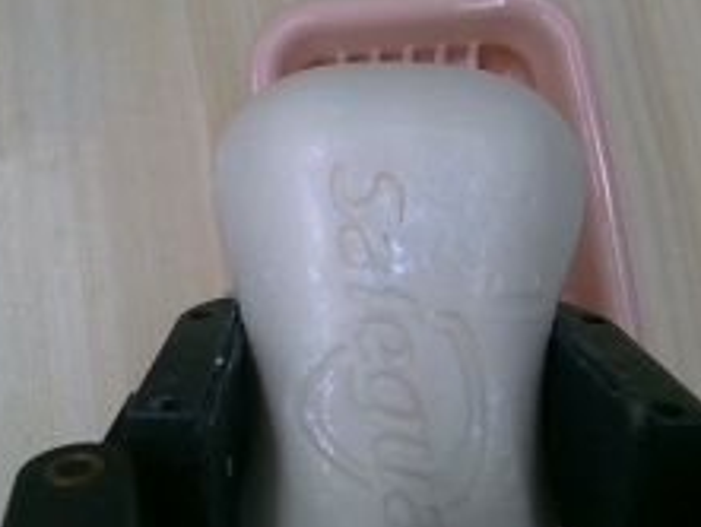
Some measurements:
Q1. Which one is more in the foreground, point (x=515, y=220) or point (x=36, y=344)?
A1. Point (x=515, y=220).

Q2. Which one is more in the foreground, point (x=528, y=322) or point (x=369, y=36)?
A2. Point (x=528, y=322).

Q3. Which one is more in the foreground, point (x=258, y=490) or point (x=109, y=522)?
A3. Point (x=109, y=522).

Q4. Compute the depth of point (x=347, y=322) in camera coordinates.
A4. 7.7 centimeters.

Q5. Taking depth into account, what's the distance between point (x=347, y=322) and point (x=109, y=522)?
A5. 3.2 centimeters.

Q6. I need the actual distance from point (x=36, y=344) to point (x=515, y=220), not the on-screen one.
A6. 14.4 centimeters.

